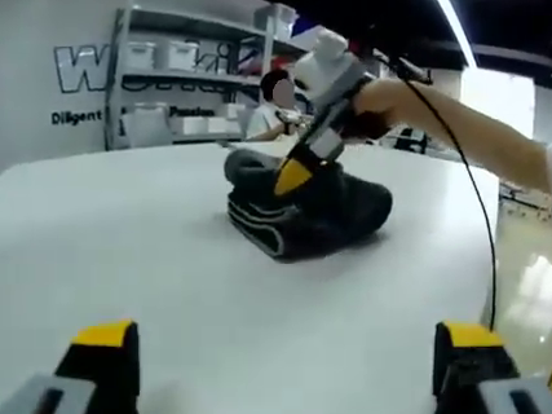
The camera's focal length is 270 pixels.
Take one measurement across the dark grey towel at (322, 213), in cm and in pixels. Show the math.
Physical span ≈ 20.6 cm
Edge pixels: (229, 199), (383, 223)
Span in the image = √((383 - 229)² + (223 - 199)²) = 156 px
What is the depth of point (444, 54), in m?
4.819
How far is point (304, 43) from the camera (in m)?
3.976
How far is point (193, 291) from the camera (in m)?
0.207
